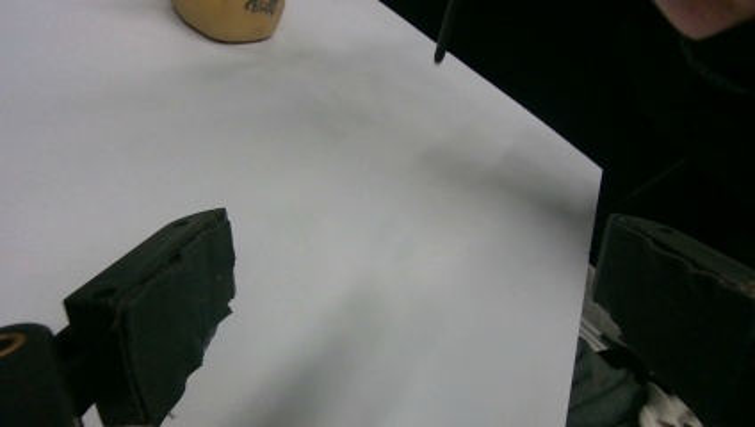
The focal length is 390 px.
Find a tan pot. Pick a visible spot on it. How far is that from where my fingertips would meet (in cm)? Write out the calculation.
Where the fingertips would meet: pixel (412, 235), depth ~ 11.2 cm
Tan pot: pixel (234, 22), depth ~ 27.8 cm
Forward = object depth - fingertip depth = 27.8 - 11.2 = 16.6 cm
Right of the fingertips ~ -11.3 cm
Down from the fingertips ~ -14.5 cm
Distance = sqrt(forward**2 + right**2 + down**2) = sqrt(16.6**2 + (-11.3)**2 + (-14.5)**2) = 24.8 cm
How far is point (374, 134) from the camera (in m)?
0.300
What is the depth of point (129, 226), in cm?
16.4
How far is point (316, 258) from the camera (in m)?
0.197
